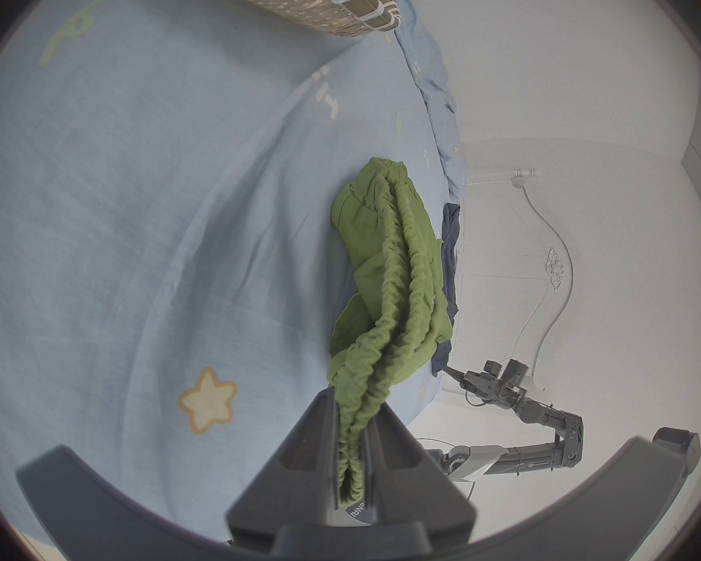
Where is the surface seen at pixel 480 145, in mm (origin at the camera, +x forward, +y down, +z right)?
(1384, -1131, 1090)

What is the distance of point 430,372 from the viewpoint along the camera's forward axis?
0.667 m

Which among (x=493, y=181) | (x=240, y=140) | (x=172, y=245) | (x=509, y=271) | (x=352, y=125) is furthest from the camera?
(x=493, y=181)

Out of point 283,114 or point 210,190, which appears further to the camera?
point 283,114

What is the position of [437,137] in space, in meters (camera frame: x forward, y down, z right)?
(0.607, -0.500, 0.302)

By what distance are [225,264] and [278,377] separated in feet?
0.277

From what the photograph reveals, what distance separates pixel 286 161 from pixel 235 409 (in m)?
0.164

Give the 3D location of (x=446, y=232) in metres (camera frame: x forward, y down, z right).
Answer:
(0.688, -0.171, 0.340)

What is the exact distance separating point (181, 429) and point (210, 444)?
0.072ft

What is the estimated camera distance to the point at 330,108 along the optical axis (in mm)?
156

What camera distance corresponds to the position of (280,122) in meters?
0.116

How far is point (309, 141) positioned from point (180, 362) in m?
0.169

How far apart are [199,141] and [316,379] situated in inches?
7.28

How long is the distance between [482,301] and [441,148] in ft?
2.445

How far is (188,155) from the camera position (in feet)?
0.248

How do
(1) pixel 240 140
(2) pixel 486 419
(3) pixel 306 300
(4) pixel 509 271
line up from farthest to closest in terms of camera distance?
(4) pixel 509 271
(2) pixel 486 419
(3) pixel 306 300
(1) pixel 240 140

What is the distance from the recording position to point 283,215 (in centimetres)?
13.2

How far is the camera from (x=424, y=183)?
46.0 centimetres

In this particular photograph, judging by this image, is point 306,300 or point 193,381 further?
point 306,300

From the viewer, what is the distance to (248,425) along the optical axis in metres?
0.109

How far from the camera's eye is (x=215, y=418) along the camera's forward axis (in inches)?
3.61

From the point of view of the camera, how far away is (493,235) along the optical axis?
3.388 feet

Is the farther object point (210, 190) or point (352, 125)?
point (352, 125)
